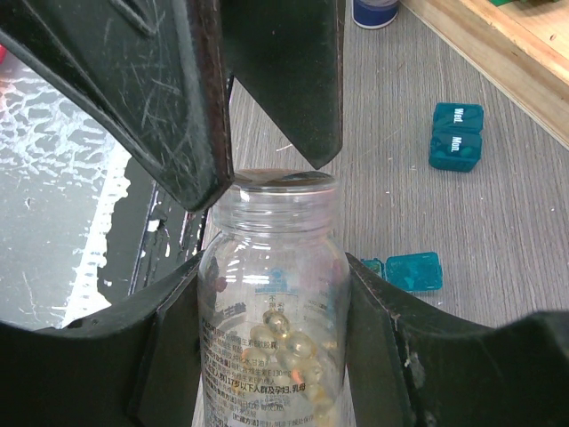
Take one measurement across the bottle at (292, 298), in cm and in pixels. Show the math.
True size ≈ 4.7 cm
Edge pixels: (198, 298), (348, 298)
Size in the image = 348 - 198 = 150 px
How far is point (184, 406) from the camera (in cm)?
10.3
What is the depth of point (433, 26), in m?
0.363
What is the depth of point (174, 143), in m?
0.072
